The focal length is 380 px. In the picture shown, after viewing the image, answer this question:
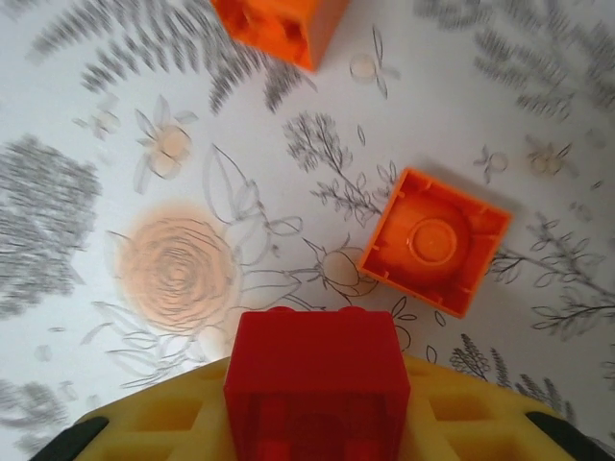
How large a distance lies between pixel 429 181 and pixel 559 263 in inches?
2.11

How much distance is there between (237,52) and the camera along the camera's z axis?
0.124 m

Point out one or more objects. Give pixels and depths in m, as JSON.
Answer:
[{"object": "red brick", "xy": [317, 370], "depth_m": 0.068}]

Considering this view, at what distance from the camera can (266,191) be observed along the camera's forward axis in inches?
4.85

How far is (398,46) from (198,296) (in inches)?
4.11

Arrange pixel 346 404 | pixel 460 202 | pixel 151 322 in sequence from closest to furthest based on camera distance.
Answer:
pixel 346 404, pixel 460 202, pixel 151 322

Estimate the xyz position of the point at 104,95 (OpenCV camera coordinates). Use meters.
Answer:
(-0.070, -0.046, 0.127)

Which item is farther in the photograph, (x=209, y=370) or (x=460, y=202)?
(x=460, y=202)

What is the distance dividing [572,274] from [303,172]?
0.091m

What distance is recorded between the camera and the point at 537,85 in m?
0.117

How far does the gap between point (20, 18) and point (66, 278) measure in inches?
3.60

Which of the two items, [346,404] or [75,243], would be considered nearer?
[346,404]

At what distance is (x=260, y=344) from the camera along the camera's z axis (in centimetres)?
7.3

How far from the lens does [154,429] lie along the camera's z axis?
64mm

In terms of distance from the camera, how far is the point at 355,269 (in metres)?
0.121

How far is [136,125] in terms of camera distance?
126mm

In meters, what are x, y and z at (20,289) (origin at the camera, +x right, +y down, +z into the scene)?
(-0.101, 0.021, 0.130)

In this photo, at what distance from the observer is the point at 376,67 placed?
0.395ft
